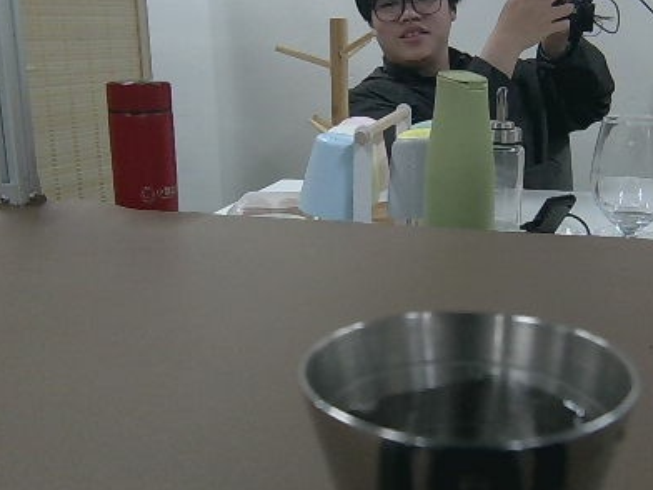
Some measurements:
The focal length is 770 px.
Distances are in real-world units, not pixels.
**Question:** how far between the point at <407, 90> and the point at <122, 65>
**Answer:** about 0.743 metres

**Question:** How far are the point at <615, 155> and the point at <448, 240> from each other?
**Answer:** about 0.184 metres

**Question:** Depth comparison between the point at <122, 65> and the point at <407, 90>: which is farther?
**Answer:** the point at <122, 65>

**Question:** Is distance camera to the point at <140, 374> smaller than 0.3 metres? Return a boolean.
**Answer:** false

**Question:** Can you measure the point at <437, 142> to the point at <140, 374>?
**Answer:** about 0.404 metres

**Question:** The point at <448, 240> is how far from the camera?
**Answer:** about 0.647 metres

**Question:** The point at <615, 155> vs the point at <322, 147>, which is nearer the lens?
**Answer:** the point at <615, 155>

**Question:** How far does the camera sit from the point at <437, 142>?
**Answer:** about 0.728 metres

